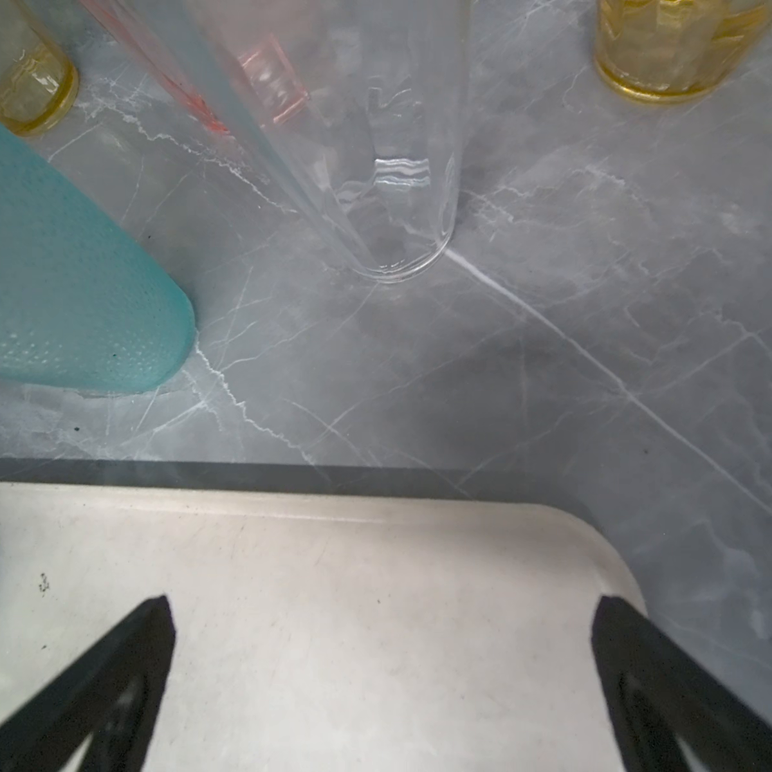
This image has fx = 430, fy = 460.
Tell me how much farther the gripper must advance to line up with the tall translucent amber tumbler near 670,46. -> 5.7 inches
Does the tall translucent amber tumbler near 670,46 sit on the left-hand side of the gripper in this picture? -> nope
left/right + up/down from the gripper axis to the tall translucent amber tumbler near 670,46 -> right 4.6 inches; up 4.7 inches
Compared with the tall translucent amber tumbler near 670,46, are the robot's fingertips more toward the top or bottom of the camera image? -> bottom
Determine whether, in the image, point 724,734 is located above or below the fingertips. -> below
